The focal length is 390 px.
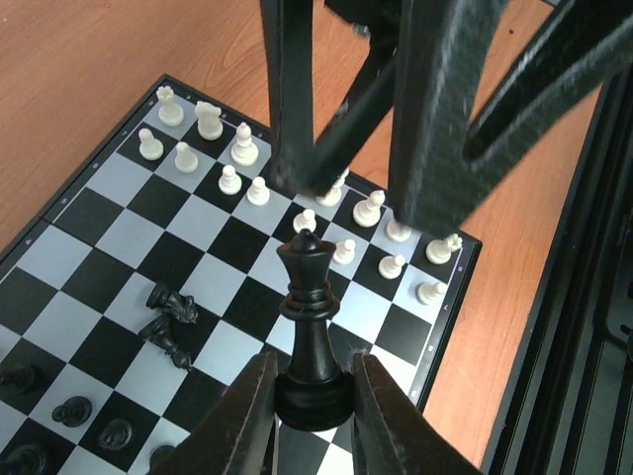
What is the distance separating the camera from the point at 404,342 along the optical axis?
257mm

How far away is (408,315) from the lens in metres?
0.264

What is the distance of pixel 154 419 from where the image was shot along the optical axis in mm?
218

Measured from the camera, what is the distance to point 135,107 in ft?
0.940

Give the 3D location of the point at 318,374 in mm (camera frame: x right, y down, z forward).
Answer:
(1, 28, 81)

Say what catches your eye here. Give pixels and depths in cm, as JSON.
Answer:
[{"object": "board", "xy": [120, 233], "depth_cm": 25.3}, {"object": "white men", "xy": [244, 145], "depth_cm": 27.2}]

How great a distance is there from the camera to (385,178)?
316 millimetres

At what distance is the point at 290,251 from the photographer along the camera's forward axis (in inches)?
3.10

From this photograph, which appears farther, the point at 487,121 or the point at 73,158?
the point at 73,158

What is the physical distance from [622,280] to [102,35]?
475 mm

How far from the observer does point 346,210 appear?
28.4cm

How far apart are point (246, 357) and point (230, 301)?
3.7 cm

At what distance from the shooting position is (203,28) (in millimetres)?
344

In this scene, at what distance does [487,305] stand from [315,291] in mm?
253

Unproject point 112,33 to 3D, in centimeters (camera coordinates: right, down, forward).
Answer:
(-17.2, -17.6, 32.7)

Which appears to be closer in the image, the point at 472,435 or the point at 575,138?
the point at 472,435

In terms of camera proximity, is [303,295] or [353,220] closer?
[303,295]

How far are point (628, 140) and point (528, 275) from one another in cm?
19.1
